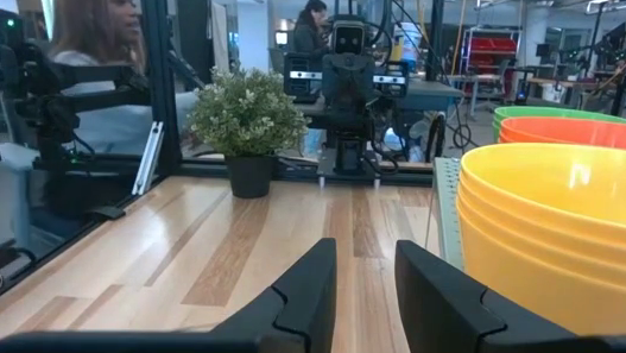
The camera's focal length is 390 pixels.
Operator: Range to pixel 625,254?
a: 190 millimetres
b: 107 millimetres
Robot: b: 107 millimetres
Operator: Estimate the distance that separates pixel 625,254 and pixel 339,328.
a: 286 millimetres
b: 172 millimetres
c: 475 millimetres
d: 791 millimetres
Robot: a: 286 millimetres
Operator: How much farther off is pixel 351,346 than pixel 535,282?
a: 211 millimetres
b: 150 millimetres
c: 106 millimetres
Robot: a: 211 millimetres
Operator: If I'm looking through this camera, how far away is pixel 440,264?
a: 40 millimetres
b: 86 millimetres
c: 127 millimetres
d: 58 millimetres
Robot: b: 86 millimetres
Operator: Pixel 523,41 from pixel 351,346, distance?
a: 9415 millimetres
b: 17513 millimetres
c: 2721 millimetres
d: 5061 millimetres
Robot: d: 5061 millimetres
